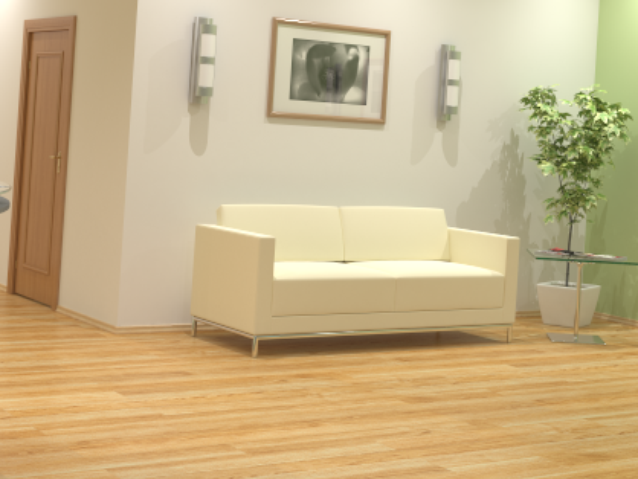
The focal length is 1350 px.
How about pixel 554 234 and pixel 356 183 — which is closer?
pixel 356 183

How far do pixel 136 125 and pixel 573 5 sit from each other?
12.9 ft

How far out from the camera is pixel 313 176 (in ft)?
32.0

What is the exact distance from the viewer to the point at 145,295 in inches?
361

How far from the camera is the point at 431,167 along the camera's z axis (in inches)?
405

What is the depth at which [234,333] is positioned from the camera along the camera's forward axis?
28.4 feet

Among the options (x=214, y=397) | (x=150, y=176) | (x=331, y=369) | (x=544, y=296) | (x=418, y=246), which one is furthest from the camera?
(x=544, y=296)

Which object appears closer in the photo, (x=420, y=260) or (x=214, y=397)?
(x=214, y=397)

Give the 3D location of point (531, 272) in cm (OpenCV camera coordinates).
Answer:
(172, 27, 1092)

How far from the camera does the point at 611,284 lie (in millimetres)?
10933

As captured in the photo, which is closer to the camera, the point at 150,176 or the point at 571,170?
the point at 150,176

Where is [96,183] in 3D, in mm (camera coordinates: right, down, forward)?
(-1505, -388, 9428)

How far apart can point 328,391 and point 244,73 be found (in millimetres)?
2784

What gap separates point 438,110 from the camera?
1024 cm

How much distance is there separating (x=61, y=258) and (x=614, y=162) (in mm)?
4402

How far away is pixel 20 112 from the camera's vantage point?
10673mm

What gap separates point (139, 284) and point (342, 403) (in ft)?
7.93

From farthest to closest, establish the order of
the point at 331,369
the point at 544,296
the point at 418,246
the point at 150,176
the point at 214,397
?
1. the point at 544,296
2. the point at 418,246
3. the point at 150,176
4. the point at 331,369
5. the point at 214,397

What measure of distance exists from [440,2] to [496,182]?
151 cm

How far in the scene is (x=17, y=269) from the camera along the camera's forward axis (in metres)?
10.7

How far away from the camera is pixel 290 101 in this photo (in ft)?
31.5

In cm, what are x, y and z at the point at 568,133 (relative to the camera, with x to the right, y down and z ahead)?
(192, -81, 1028)

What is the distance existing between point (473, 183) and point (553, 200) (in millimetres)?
658
